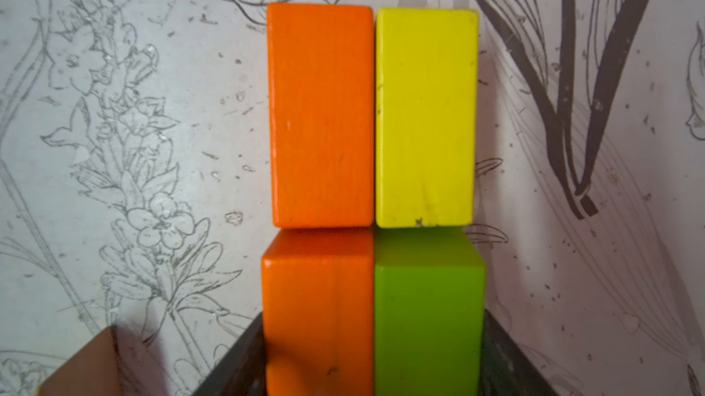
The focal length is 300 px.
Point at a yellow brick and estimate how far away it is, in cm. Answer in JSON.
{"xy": [427, 116], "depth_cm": 8.8}
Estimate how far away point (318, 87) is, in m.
0.09
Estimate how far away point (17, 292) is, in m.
0.11
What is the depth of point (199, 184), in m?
0.12
